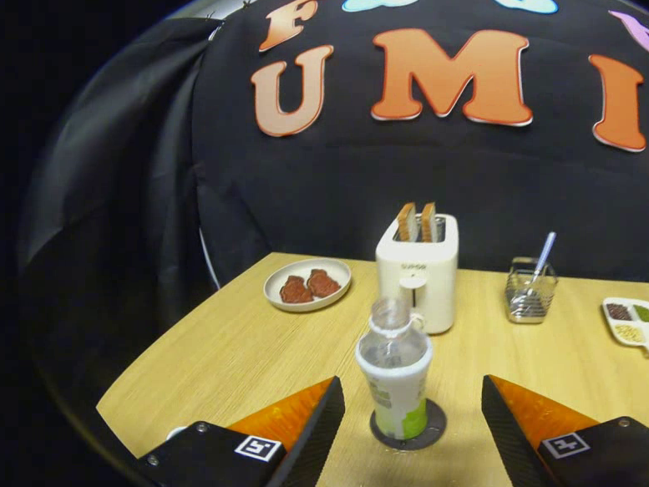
1. What's the length of the vector from the coaster located at x=433, y=433 to the table located at x=222, y=360?
35.2 cm
2. How far does the coaster located at x=433, y=433 lie from the point of view of this shot?
20.9 cm
3. Work out which of the table located at x=222, y=360 and the bottle located at x=395, y=368 is closer to the camera.
the bottle
4. What's the depth of the spot at pixel x=256, y=288 in this frame?
67.1 cm
5. Let me know the depth of the spot at pixel x=196, y=269.
116.3 cm
